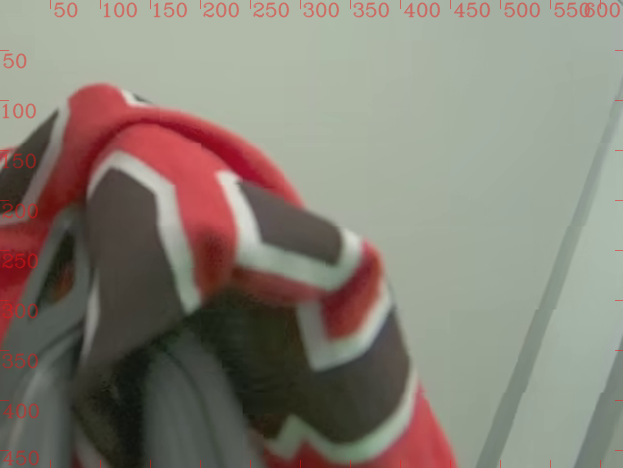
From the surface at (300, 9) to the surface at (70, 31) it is 266 millimeters.
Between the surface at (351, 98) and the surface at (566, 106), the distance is 467 millimeters.
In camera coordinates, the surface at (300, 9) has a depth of 690 millimeters.
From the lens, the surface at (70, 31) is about 518 millimeters away.
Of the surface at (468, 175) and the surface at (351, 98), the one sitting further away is the surface at (468, 175).
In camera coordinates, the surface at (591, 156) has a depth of 1202 millimeters.
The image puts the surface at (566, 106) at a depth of 1104 millimeters.
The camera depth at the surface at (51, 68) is 513 millimeters.
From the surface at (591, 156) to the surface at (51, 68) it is 953 millimeters.
